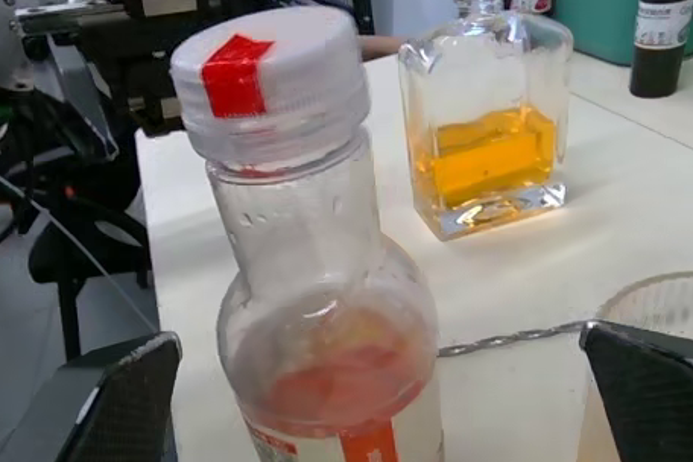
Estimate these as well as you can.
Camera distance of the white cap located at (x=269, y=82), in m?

0.11 meters

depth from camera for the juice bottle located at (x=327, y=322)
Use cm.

15 centimeters

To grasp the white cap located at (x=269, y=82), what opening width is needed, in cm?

4 centimeters

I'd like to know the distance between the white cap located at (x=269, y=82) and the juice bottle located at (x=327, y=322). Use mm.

60 millimeters

